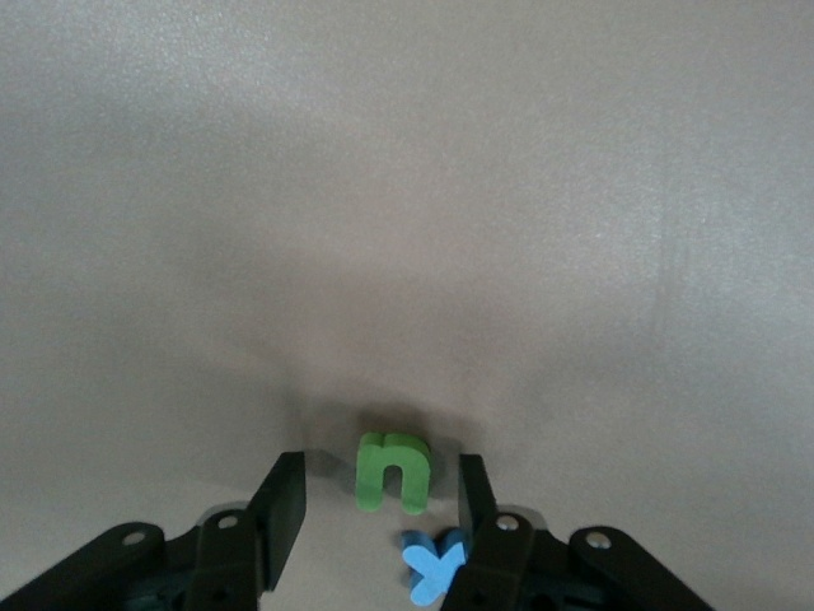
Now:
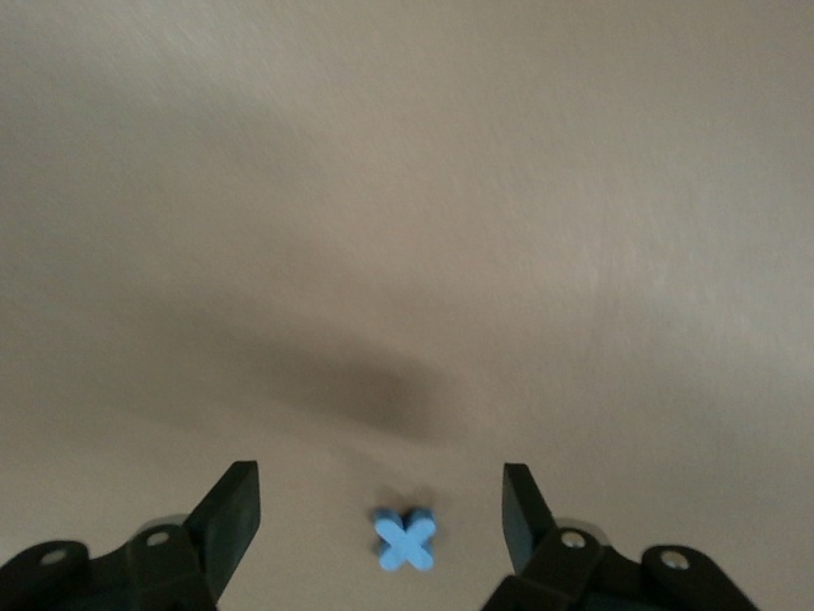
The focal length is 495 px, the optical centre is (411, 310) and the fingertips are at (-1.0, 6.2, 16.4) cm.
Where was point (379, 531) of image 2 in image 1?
[408, 560]
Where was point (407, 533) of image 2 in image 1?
[442, 561]
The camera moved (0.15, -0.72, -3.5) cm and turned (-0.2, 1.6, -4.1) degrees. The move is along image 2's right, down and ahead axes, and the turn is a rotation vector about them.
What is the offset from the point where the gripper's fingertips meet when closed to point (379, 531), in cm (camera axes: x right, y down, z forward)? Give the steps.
Same point in image 1: (408, 560)
Lens distortion: small
With the camera's turn undone = (408, 560) rotated by (0.2, -1.6, 4.1) degrees = (376, 557)
Disparity in y = 557 - 531 = 26 px
Pixels from centre = 557 - 310 = 247 px
Depth = (focal length · move down - pixels from centre · move ahead) / disparity = (495 · (-0.72) - 247 · (-3.5)) / 26 = (-356.4 - (-864.5)) / 26 = 508.1 / 26 = 19.5 cm
Right of the camera = (x - centre x) · depth / focal length = (379 - 411) · 19.5 / 495 = -1.3 cm
Down from the camera = (y - centre y) · depth / focal length = (531 - 310) · 19.5 / 495 = 8.7 cm
Offset = (right, down, depth) - fingertips = (-1.3, 8.7, 19.5) - (-1.0, 6.2, 16.4) = (-0.3, 2.5, 3.1) cm
Is that point where the fingertips would close? no
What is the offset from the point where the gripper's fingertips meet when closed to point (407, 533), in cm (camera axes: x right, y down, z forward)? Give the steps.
Same point in image 1: (442, 561)
Lens distortion: small
With the camera's turn undone = (442, 561) rotated by (0.2, -1.6, 4.1) degrees = (410, 560)
Disparity in y = 560 - 533 = 27 px
Pixels from centre = 560 - 310 = 250 px
Depth = (focal length · move down - pixels from centre · move ahead) / disparity = (495 · (-0.72) - 250 · (-3.5)) / 27 = (-356.4 - (-875)) / 27 = 518.6 / 27 = 19.2 cm
Right of the camera = (x - centre x) · depth / focal length = (407 - 411) · 19.2 / 495 = -0.2 cm
Down from the camera = (y - centre y) · depth / focal length = (533 - 310) · 19.2 / 495 = 8.6 cm
Offset = (right, down, depth) - fingertips = (-0.2, 8.6, 19.2) - (-1.0, 6.2, 16.4) = (0.8, 2.4, 2.8) cm
Is that point where the fingertips would close? no
